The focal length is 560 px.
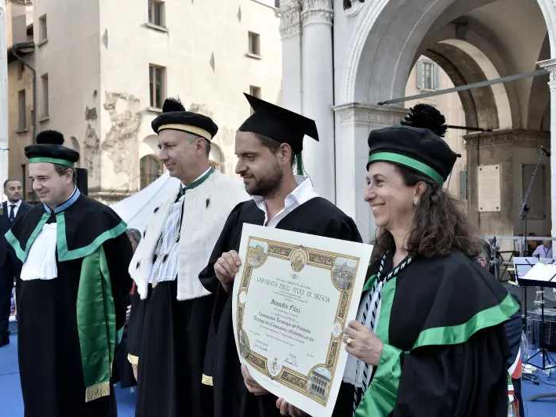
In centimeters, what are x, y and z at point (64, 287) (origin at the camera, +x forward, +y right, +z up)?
(393, -150, -55)

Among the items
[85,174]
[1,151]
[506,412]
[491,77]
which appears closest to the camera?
[506,412]

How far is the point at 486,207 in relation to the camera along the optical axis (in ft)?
54.2

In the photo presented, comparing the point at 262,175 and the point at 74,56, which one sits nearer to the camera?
the point at 262,175

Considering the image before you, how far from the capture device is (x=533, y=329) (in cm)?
773

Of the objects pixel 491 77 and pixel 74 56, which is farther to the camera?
pixel 74 56

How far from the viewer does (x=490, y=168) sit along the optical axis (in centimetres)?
1652

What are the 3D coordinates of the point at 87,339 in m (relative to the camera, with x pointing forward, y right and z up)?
(3.92, -1.33, -0.92)

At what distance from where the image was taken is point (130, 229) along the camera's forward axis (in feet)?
25.3

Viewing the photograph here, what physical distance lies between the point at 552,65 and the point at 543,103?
9337mm

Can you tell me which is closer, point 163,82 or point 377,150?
point 377,150

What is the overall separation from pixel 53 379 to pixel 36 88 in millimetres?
24953

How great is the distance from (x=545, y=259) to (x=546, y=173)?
11.0 meters

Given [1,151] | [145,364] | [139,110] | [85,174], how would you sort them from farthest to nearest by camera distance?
[139,110]
[1,151]
[85,174]
[145,364]

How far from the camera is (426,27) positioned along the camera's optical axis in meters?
10.9

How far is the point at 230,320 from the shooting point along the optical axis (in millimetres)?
2522

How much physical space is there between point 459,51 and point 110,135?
13.6 meters

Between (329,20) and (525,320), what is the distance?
22.2 feet

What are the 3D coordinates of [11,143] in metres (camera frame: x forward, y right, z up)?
(27.75, -13.20, 3.24)

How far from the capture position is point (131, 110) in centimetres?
2305

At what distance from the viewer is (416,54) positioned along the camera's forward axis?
13387mm

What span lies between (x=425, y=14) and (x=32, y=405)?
9507 mm

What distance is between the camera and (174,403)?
313 cm
